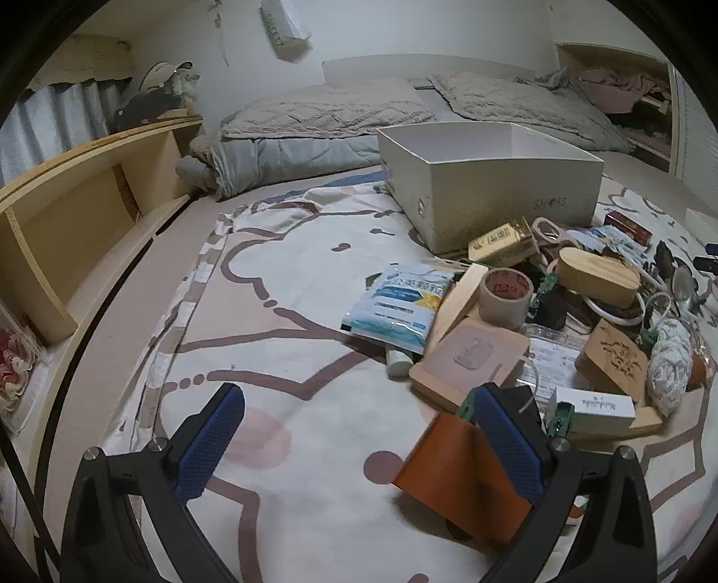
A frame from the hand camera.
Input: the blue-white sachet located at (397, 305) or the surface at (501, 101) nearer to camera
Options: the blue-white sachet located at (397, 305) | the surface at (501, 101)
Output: the blue-white sachet located at (397, 305)
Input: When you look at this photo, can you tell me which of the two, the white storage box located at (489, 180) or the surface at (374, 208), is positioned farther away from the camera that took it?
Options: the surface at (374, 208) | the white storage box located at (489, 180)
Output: the surface at (374, 208)
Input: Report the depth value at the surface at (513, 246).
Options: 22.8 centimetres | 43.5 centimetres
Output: 22.8 centimetres
